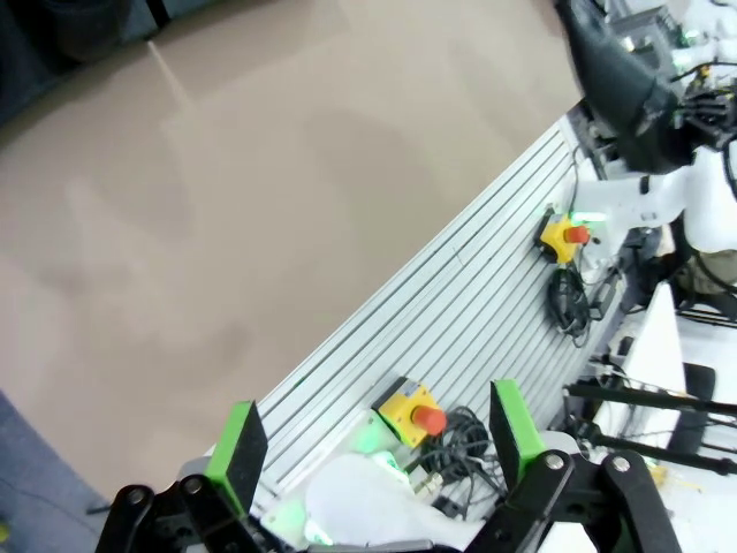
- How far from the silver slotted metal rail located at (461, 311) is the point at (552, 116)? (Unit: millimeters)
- Roughly 388 millimeters in a straight line.
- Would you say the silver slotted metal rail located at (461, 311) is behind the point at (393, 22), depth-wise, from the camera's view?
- yes
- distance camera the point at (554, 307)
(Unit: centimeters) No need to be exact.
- It's about 85 centimeters away.
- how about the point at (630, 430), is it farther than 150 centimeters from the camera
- no
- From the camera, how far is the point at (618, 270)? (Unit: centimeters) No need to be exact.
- The camera is 101 centimeters from the point at (618, 270).
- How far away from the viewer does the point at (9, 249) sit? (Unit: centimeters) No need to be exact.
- Approximately 26 centimeters.
